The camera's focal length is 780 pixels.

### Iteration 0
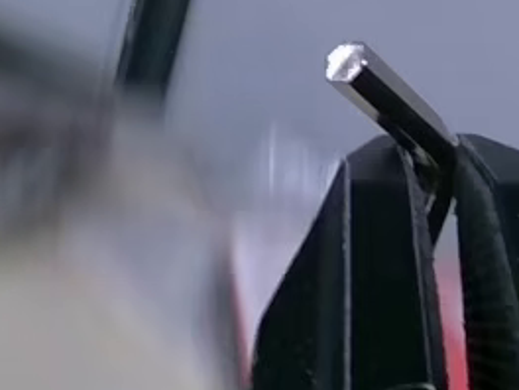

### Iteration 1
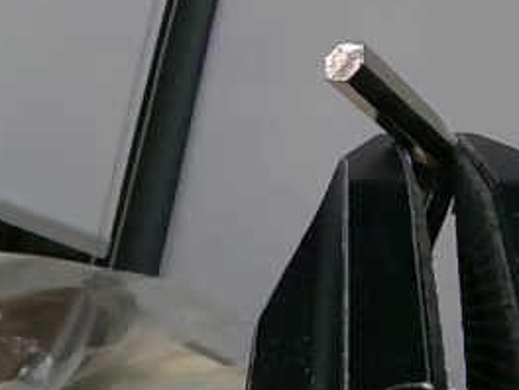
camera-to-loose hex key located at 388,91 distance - 3.6 inches
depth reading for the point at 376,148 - 3.6 inches
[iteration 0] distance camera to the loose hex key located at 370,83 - 3.5 inches
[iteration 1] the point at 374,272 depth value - 2.7 inches
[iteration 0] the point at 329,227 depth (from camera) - 3.1 inches
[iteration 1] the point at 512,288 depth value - 2.6 inches
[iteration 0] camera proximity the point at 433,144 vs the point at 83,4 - The point at 433,144
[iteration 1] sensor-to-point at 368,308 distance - 2.6 inches
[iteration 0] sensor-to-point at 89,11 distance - 37.5 inches
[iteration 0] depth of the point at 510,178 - 3.1 inches
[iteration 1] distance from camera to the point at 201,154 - 35.5 inches
